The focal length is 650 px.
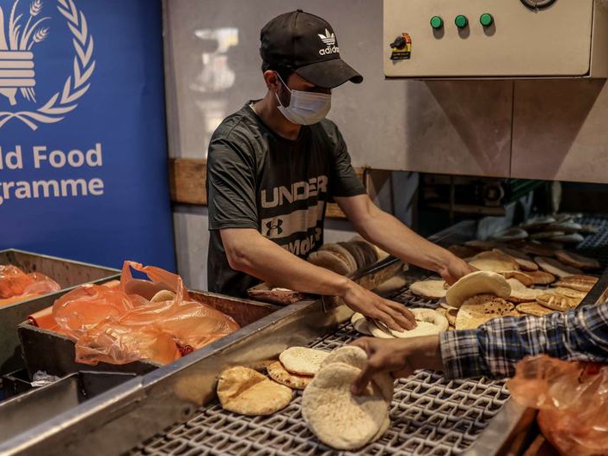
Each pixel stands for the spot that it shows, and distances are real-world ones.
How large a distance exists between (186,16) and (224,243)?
2089mm

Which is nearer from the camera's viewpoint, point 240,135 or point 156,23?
point 240,135

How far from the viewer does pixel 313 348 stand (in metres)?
1.99

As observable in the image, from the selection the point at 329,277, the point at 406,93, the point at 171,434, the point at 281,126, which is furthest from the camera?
the point at 406,93

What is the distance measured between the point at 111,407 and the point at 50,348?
76cm

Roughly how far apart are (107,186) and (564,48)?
2.51m

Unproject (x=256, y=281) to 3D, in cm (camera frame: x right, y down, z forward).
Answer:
(-18, 21, 254)

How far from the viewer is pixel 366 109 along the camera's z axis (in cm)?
330

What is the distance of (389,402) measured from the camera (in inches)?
59.2

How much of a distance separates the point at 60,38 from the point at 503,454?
3052mm

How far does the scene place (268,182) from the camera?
2443 mm

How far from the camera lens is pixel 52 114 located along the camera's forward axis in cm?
347

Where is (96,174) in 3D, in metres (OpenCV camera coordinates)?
(-1.13, -0.29, 3.65)

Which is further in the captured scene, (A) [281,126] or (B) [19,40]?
(B) [19,40]

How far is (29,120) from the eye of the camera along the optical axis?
342 centimetres

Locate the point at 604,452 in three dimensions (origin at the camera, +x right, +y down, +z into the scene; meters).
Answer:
(0.64, 0.47, 1.34)

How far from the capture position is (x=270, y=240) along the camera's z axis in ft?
7.49

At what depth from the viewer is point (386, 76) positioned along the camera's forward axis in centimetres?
270

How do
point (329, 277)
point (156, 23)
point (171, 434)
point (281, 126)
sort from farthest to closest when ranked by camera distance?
point (156, 23)
point (281, 126)
point (329, 277)
point (171, 434)

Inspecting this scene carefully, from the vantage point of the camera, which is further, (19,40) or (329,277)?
(19,40)

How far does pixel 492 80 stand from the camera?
289 centimetres

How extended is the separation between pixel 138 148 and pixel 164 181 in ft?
0.93

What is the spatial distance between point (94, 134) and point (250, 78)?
2.95ft
